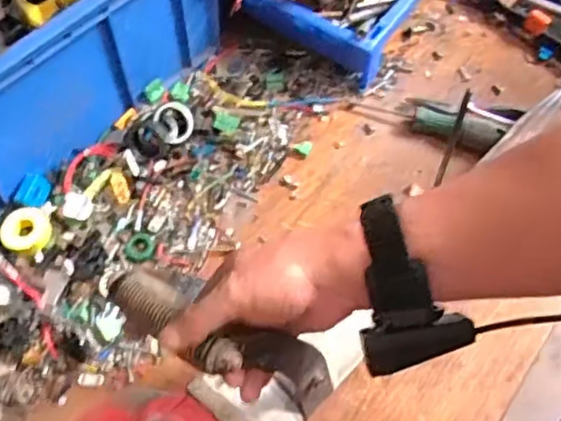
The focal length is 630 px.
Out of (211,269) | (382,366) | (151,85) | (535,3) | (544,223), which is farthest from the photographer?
(535,3)

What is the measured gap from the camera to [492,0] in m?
0.86

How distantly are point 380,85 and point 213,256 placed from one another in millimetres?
308

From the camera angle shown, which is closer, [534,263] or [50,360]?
[534,263]

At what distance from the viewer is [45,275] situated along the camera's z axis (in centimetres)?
63.7

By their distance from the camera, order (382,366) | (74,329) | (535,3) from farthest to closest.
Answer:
(535,3)
(74,329)
(382,366)

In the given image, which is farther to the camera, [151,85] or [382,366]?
[151,85]

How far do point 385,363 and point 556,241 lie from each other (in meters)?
0.12

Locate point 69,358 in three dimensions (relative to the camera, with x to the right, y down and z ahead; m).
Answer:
(-0.206, 0.146, 0.593)

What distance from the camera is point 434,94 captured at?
79.4 centimetres

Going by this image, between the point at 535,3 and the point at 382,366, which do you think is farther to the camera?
the point at 535,3

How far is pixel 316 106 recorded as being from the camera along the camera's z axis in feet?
2.56

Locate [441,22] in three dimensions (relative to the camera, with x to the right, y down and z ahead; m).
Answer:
(0.208, -0.242, 0.856)

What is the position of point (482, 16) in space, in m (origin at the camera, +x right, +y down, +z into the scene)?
(0.260, -0.246, 0.848)

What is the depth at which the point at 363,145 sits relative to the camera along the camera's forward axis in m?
0.75

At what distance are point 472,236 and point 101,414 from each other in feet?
1.02

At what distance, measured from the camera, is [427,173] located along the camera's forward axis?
0.74m

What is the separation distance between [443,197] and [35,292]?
44.5cm

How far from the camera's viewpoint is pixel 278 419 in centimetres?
49.7

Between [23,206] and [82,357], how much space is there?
0.18 m

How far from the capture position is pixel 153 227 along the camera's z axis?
0.68 m

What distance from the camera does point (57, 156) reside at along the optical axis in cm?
70.1

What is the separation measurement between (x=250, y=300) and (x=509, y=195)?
158 mm
